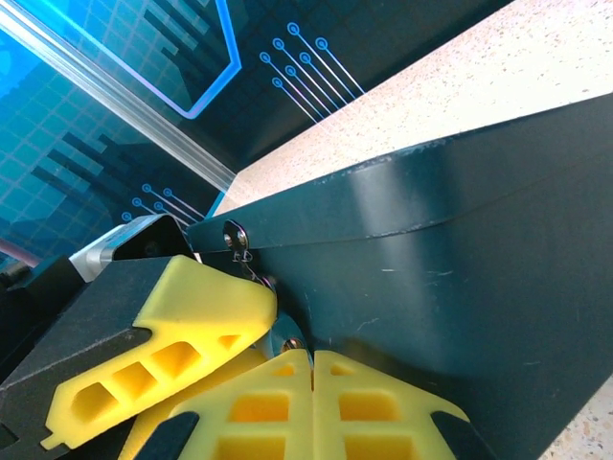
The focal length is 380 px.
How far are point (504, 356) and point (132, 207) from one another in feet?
2.573

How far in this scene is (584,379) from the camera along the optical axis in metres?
0.104

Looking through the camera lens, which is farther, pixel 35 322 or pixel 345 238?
pixel 35 322

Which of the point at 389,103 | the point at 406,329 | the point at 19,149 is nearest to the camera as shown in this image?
the point at 406,329

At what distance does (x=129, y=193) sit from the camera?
0.755 m

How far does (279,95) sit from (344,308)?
22.72 inches

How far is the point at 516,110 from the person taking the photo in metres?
0.271

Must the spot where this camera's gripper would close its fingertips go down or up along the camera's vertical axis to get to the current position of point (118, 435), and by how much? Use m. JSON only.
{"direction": "down", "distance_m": 0.028}

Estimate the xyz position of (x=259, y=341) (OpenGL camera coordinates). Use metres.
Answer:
(-0.016, -0.035, -0.120)

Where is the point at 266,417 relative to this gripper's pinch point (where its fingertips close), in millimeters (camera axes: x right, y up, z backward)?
(-10, -2, 19)

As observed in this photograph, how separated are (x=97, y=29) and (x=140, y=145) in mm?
218

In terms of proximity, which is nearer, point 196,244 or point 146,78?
point 196,244

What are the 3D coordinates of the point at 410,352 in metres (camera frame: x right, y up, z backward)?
(0.022, -0.026, -0.081)

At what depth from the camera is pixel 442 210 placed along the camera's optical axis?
0.222ft

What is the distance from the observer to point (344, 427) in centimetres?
6.0

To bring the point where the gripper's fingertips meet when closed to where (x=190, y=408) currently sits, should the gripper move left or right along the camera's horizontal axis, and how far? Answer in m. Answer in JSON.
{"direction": "left", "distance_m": 0.022}

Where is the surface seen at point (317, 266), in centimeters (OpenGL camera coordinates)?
(0.3, -0.9, -10.0)

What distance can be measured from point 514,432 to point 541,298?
0.033 m

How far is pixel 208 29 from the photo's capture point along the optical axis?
56.1 cm

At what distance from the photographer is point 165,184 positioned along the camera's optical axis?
802mm

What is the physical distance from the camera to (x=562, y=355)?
96 millimetres

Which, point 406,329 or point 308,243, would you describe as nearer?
point 406,329

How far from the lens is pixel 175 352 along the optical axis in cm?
10.4

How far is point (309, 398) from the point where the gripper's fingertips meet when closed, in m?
0.025

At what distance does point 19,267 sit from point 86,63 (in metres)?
0.756

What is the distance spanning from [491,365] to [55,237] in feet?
2.509

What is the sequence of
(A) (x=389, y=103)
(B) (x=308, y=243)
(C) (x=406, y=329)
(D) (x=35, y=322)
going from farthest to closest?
(A) (x=389, y=103) > (D) (x=35, y=322) > (B) (x=308, y=243) > (C) (x=406, y=329)
